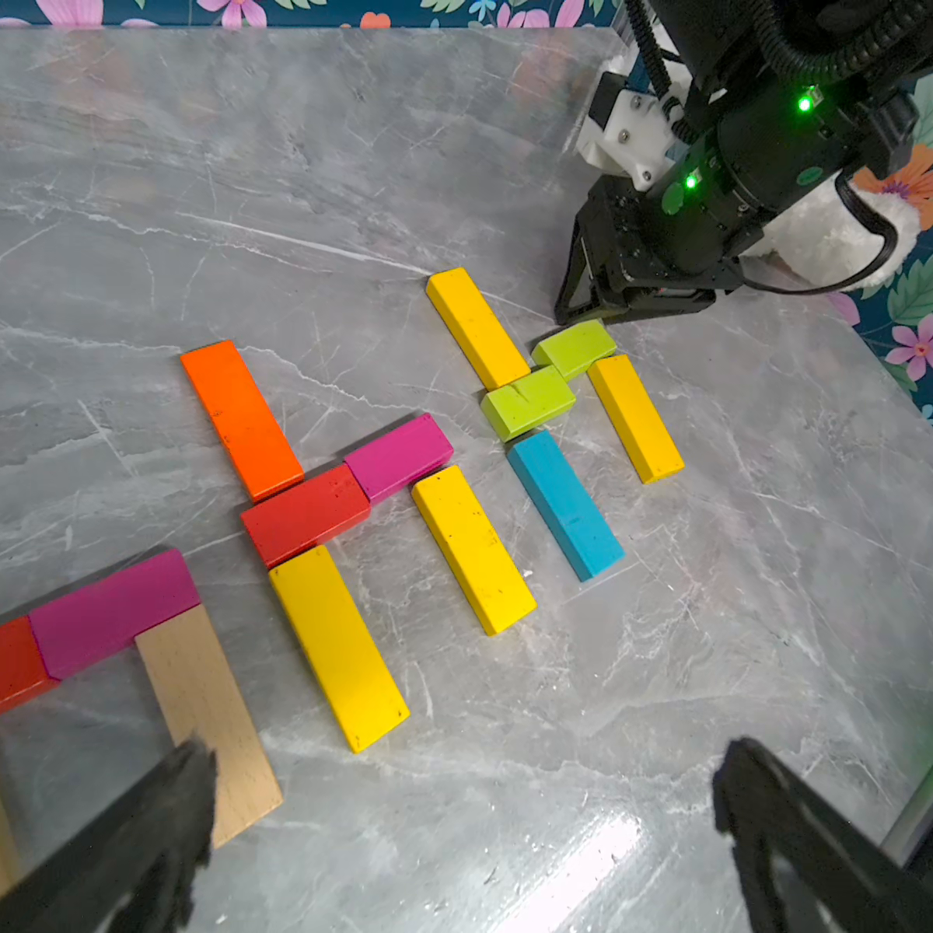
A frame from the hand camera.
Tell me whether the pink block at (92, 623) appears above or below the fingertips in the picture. above
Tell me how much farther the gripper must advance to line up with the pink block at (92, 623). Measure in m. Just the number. 0.112
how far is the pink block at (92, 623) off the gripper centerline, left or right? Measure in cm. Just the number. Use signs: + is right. -16.8
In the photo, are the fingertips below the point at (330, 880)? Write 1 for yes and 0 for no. 0
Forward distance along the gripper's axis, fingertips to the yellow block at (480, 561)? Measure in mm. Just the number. 176
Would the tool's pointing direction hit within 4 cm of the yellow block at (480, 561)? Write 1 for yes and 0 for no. 0
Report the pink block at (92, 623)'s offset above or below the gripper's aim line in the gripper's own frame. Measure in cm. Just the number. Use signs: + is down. 7.0
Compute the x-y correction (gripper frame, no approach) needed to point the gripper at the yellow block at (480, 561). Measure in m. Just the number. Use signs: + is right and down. [0.001, 0.087]
